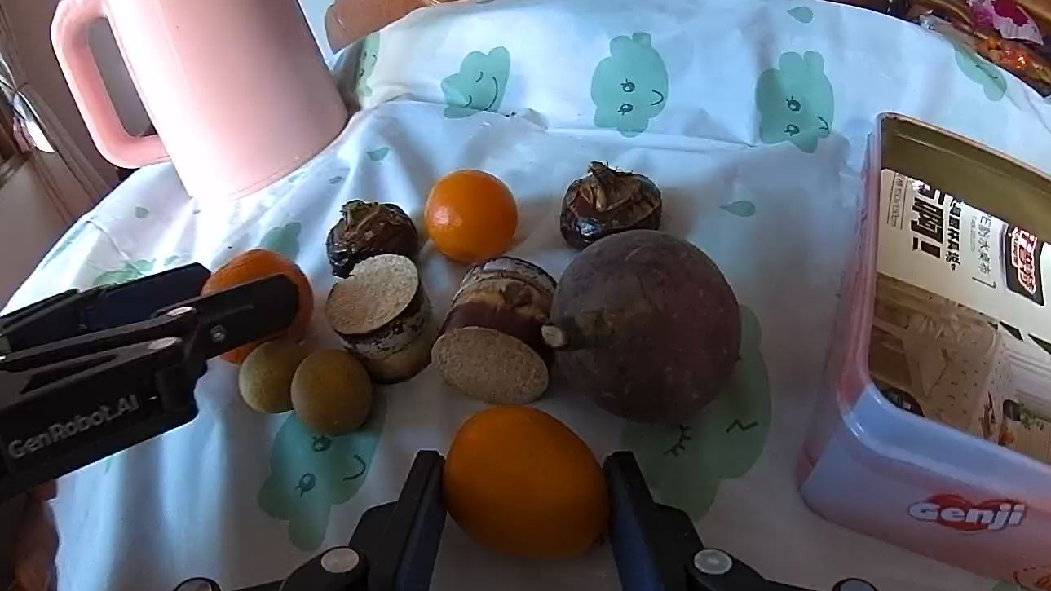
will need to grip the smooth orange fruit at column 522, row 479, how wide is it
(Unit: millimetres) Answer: 36 millimetres
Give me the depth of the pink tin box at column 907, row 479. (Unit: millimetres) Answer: 79 millimetres
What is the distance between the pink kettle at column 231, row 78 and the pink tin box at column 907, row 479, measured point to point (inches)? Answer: 15 inches
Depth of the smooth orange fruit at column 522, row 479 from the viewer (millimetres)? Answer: 103 millimetres
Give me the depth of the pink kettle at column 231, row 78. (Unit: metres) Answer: 0.25 metres
